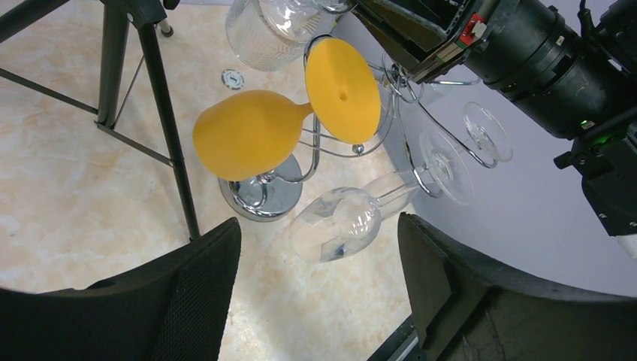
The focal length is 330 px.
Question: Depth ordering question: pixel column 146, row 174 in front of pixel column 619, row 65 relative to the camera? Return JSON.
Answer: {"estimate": false}

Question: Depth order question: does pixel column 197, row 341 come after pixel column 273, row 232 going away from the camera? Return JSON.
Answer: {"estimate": false}

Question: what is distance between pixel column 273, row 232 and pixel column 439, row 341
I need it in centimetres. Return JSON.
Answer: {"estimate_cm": 45.2}

